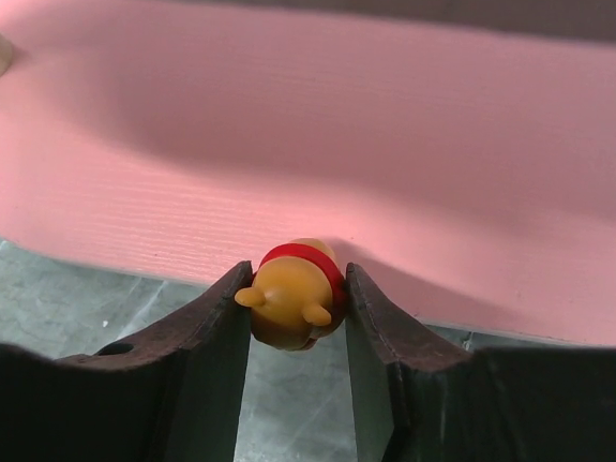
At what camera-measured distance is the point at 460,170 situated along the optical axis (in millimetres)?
178

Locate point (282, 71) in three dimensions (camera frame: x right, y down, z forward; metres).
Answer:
(-0.012, -0.075, 0.196)

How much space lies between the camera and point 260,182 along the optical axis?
18.1 cm

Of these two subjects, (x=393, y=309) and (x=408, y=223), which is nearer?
(x=393, y=309)

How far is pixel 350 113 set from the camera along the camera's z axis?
0.617 feet

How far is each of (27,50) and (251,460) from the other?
220 millimetres

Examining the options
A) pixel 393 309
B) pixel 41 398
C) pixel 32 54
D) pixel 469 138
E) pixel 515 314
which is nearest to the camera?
pixel 41 398

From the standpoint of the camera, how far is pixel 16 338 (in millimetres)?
197

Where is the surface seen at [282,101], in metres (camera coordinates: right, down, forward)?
(-0.012, -0.059, 0.192)

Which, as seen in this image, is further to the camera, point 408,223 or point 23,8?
point 23,8

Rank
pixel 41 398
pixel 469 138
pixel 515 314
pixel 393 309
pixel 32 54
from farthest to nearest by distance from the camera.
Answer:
pixel 32 54 > pixel 469 138 > pixel 515 314 > pixel 393 309 > pixel 41 398

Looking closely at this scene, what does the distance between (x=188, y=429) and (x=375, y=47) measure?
0.181 metres

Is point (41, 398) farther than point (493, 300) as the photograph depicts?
No

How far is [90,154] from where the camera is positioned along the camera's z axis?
190 mm

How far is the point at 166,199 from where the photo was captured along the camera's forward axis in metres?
0.182

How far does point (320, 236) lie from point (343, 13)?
114 mm

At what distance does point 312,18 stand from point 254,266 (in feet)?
0.409

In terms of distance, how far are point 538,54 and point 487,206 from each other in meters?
0.081

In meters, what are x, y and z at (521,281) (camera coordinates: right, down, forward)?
(0.084, 0.020, 0.164)

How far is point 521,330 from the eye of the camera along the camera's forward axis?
6.31 inches

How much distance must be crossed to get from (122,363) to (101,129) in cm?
16.1

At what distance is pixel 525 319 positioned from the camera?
0.528 feet

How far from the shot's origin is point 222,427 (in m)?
0.100
